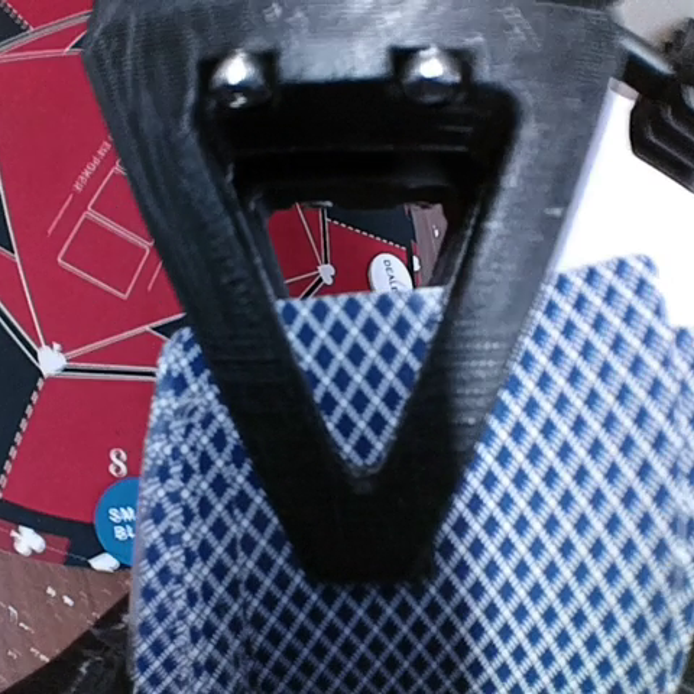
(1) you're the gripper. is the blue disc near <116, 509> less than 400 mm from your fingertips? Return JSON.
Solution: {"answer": true}
